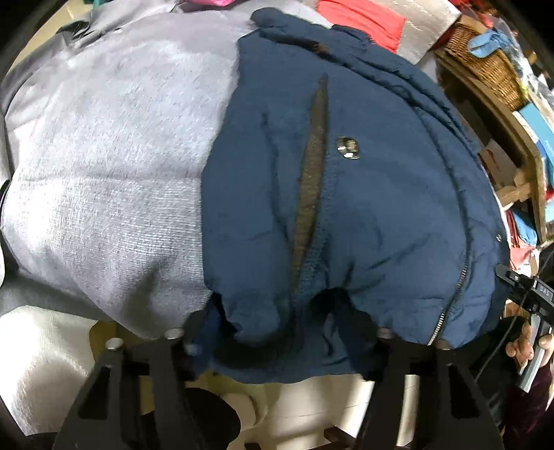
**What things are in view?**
A navy garment, grey fabric, a woven basket, some red fabric, a wooden frame and black gripper jaws.

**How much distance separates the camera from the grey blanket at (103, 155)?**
approximately 4 inches

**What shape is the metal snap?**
Round

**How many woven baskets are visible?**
One

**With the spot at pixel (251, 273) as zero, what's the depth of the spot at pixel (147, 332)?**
approximately 1 inch

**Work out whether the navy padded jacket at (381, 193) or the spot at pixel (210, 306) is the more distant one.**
the navy padded jacket at (381, 193)

